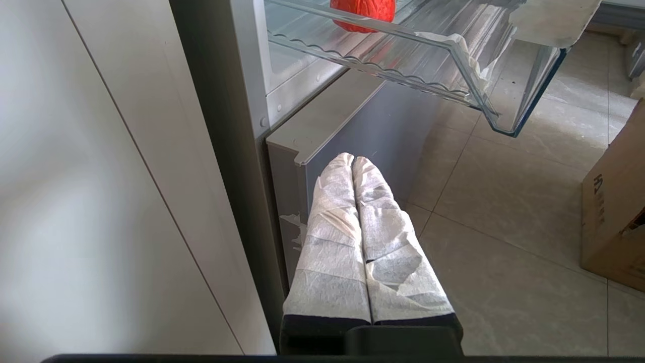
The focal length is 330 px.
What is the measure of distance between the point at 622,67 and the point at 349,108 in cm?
246.9

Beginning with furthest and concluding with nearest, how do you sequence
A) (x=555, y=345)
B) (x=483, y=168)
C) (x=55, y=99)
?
(x=483, y=168) > (x=555, y=345) > (x=55, y=99)

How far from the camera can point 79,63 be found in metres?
0.191

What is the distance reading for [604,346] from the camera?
92.8cm

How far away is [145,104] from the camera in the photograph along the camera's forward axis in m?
0.237

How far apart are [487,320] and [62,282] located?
1072 mm

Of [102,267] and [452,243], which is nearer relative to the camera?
[102,267]

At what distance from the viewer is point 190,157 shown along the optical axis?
29.4cm

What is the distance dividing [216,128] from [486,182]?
131.1cm

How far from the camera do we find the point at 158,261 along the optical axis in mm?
308

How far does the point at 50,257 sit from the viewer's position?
8.69 inches

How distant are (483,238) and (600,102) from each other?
122.9 cm

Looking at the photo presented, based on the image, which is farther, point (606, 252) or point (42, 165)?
point (606, 252)

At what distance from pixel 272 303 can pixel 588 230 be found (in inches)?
45.93

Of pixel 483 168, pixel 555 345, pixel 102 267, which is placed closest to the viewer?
pixel 102 267

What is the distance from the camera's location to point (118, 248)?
26.5 centimetres

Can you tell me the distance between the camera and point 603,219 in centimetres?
107.8

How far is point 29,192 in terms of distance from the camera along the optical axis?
19.7 cm

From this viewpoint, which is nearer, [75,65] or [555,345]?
[75,65]

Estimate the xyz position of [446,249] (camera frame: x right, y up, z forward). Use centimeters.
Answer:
(43.9, -22.5, 116.3)

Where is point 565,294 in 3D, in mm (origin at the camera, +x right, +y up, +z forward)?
(767, -342, 1035)

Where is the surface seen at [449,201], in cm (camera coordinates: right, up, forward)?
(50.6, -6.1, 131.3)

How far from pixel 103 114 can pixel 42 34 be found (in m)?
0.053
